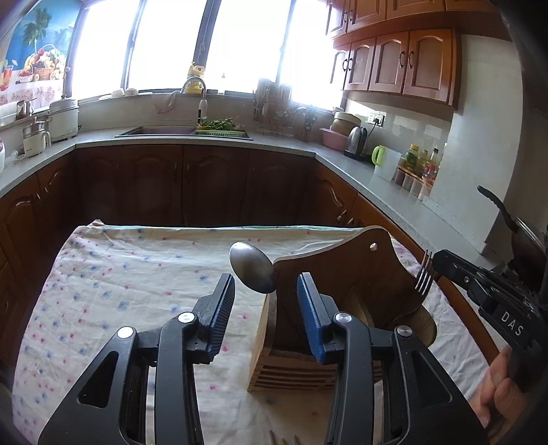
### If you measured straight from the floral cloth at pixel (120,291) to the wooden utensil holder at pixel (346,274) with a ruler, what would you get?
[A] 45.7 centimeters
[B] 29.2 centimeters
B

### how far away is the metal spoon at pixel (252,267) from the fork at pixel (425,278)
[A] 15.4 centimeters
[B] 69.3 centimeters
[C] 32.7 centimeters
A

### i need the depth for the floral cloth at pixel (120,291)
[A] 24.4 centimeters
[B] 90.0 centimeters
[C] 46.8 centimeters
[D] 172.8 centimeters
A

